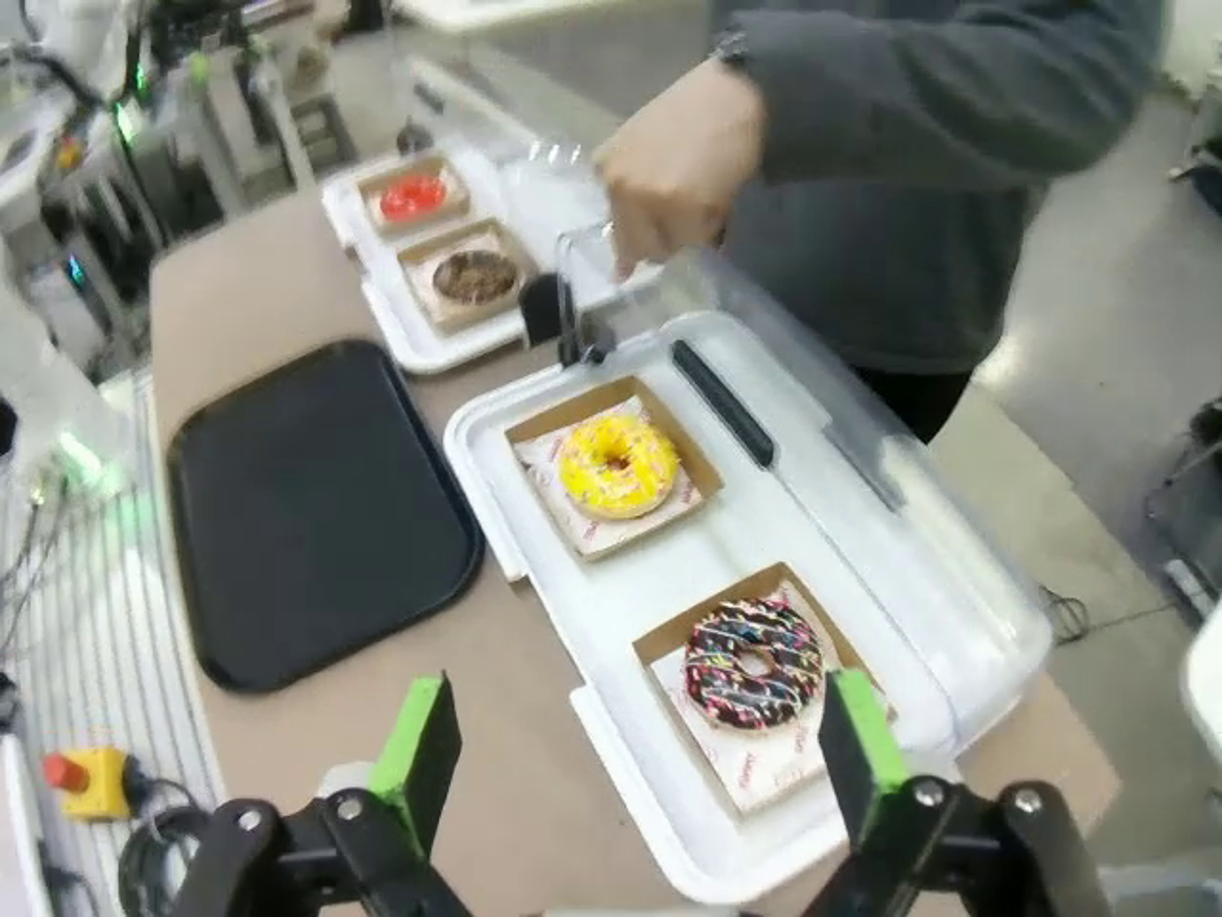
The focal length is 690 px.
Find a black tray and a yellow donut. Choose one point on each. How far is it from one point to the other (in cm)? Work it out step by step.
Black tray: pixel (325, 524), depth: about 56.2 cm
Yellow donut: pixel (617, 459), depth: about 55.0 cm
Offset across the image: about 25.9 cm
Depth offset = 56.2 - 55.0 = 1.2 cm
Straight-line distance = sqrt(offset across the image^2 + depth offset^2) = sqrt(25.9^2 + 1.2^2) = 25.9 cm
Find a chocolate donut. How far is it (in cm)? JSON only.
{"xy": [760, 629], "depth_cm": 44.2}
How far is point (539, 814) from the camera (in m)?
0.421
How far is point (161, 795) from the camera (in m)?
0.550
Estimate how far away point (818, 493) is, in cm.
32.6
